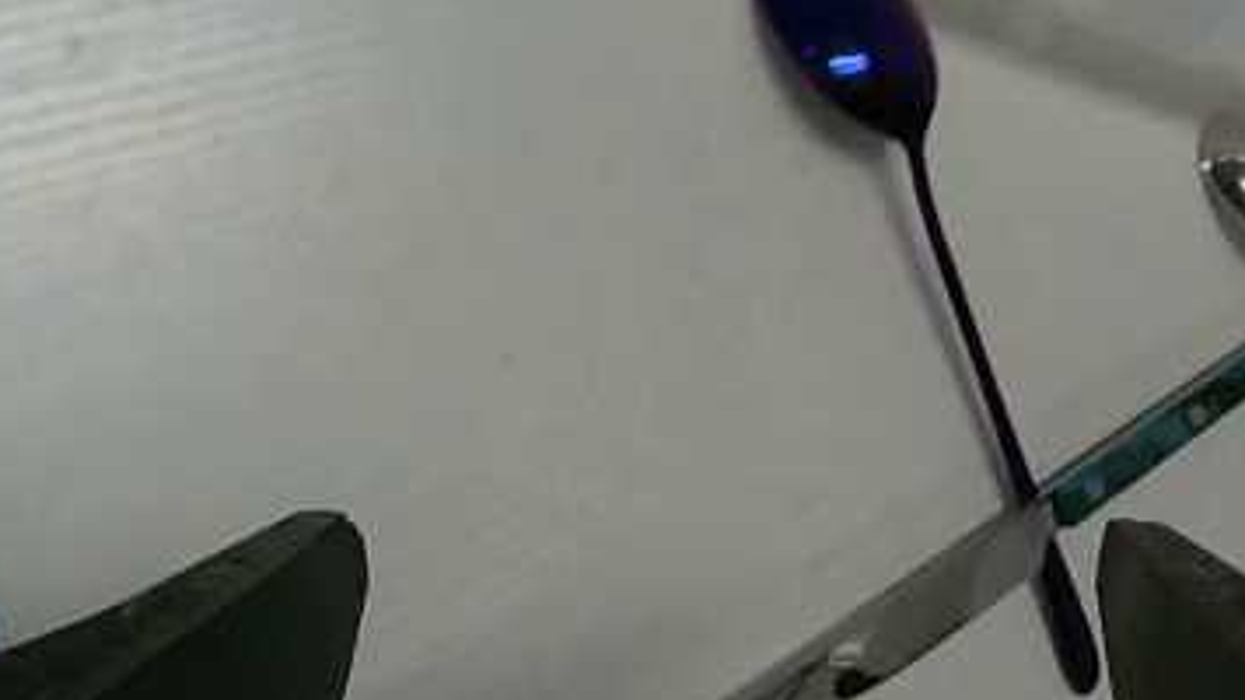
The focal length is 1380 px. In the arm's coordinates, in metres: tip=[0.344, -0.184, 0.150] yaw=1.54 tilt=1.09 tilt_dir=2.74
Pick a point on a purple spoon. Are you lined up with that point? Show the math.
Purple spoon: pixel (851, 26)
Where the gripper would land if it went straight down: (345, 534)
Error right in the image ≈ 0.106 m
Error up in the image ≈ 0.114 m
Image right, in the arm's axes = (cos(yaw), sin(yaw)) = (cos(1.54), sin(1.54)) = (0.031, 1.000)
Image up, in the arm's axes = (-sin(yaw), cos(yaw)) = (-1.000, 0.031)
Move = error right × image right + error up × image up = 0.106 × (0.031, 1.000) + 0.114 × (-1.000, 0.031) = (-0.111, 0.110) m
New position = tip + move = (0.344, -0.184) + (-0.111, 0.110) = (0.233, -0.074) m
Length of the move = √((-0.111)² + 0.110²) = 0.156 m
Lined up (within 0.02 m)? 0.156 ≥ 0.02, so no
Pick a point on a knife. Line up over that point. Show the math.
Knife: pixel (973, 575)
Where the gripper would land if it went straight down: (345, 534)
Error right in the image ≈ 0.154 m
Error up in the image ≈ -0.011 m
Image right, in the arm's axes = (cos(yaw), sin(yaw)) = (cos(1.54), sin(1.54)) = (0.031, 1.000)
Image up, in the arm's axes = (-sin(yaw), cos(yaw)) = (-1.000, 0.031)
Move = error right × image right + error up × image up = 0.154 × (0.031, 1.000) + (-0.011) × (-1.000, 0.031) = (0.016, 0.154) m
New position = tip + move = (0.344, -0.184) + (0.016, 0.154) = (0.360, -0.030) m
Length of the move = √(0.016² + 0.154²) = 0.155 m
Lined up before the move (within 0.02 m)? 0.155 ≥ 0.02, so no
